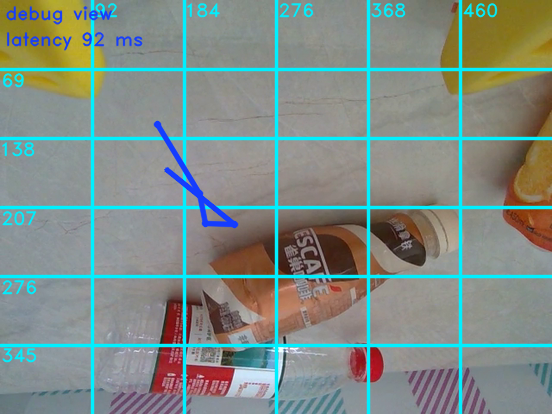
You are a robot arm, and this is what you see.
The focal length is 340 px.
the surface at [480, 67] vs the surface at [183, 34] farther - the surface at [183, 34]
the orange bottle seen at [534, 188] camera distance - 183 mm
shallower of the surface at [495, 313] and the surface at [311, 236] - the surface at [311, 236]
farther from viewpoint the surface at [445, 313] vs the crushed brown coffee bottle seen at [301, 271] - the surface at [445, 313]
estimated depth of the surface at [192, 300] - 273 mm
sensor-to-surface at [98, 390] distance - 382 mm
